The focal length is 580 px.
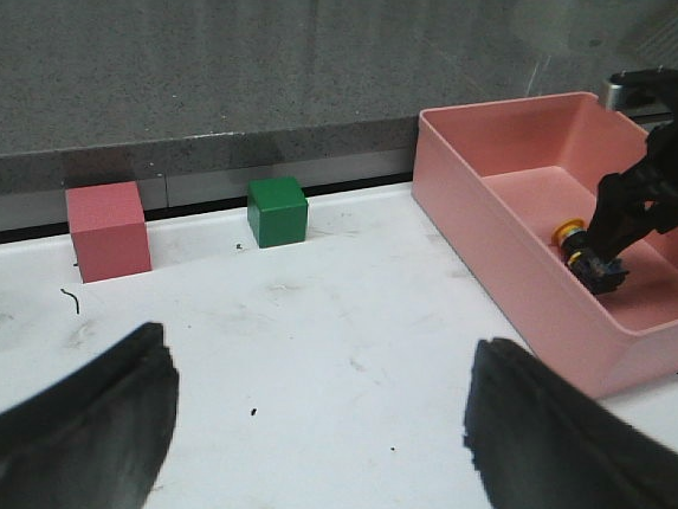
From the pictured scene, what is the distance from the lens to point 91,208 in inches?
19.62

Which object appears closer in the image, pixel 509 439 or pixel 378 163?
pixel 509 439

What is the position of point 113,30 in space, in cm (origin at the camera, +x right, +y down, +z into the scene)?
(-26.7, -26.5, 68.2)

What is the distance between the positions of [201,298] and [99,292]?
3.43 inches

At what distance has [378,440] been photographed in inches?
17.16

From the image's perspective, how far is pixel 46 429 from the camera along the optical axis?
7.3 cm

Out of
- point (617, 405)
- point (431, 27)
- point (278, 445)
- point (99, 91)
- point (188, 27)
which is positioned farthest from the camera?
point (431, 27)

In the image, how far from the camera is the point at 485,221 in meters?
0.531

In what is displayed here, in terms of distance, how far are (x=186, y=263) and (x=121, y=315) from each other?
79 millimetres

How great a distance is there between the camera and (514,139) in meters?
0.679

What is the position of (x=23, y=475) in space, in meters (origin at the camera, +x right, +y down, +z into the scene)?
(-0.035, 0.025, 0.066)

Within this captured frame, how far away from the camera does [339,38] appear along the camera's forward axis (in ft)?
2.423

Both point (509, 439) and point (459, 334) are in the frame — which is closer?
point (509, 439)

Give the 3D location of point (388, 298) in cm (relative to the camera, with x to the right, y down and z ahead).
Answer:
(4.6, 4.1, 54.3)

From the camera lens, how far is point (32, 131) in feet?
1.675

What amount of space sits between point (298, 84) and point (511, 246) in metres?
0.294

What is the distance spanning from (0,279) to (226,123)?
24.3cm

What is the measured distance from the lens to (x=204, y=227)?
1.924ft

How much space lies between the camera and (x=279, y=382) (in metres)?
0.462

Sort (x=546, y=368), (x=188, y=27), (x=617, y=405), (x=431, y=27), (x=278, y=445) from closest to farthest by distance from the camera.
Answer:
(x=546, y=368) < (x=278, y=445) < (x=617, y=405) < (x=188, y=27) < (x=431, y=27)

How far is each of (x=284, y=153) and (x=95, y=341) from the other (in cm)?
25.0

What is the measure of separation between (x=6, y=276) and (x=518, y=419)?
1.727 ft

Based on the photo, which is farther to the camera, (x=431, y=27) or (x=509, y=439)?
(x=431, y=27)
